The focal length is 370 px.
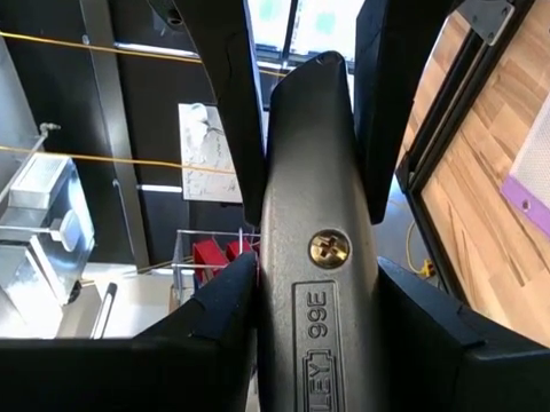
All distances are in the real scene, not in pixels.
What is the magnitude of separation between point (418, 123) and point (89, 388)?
0.740 m

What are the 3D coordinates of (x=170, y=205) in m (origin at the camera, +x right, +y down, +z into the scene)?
(-1.097, -0.005, 3.896)

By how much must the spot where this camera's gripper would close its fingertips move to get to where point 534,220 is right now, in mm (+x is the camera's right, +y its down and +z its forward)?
(294, -3, 319)

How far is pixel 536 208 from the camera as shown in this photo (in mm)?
424

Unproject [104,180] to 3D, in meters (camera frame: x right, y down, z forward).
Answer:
(-1.694, -0.256, 3.701)

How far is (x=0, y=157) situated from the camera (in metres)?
3.202

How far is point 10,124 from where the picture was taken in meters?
3.264

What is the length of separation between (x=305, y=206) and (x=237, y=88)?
1.46 inches

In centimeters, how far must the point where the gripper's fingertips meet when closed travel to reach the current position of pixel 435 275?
57.1

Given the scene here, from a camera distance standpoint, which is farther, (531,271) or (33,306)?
(33,306)

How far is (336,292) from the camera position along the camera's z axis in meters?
0.081

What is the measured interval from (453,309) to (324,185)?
0.134 feet

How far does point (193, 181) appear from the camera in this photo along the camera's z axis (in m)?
3.578

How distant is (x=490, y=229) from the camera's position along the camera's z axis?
0.500m

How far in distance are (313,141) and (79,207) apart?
4.137 metres

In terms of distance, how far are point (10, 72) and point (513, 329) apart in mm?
3975

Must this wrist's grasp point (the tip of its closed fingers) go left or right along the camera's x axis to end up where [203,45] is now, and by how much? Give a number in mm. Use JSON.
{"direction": "left", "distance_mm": 30}

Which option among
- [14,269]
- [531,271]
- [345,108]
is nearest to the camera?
[345,108]

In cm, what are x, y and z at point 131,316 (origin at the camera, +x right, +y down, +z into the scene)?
(-153.3, 118.0, 394.3)

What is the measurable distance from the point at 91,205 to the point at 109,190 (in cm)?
30.0

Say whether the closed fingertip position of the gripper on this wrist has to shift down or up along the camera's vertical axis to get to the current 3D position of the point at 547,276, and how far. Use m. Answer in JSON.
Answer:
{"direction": "down", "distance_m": 0.059}

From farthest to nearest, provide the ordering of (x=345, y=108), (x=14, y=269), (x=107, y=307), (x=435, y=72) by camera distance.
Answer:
1. (x=107, y=307)
2. (x=14, y=269)
3. (x=435, y=72)
4. (x=345, y=108)

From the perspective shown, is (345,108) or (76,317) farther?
(76,317)

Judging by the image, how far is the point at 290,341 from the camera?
0.079 metres

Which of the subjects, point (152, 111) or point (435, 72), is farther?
point (152, 111)

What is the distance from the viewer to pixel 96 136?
11.282ft

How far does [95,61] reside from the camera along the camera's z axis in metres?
3.016
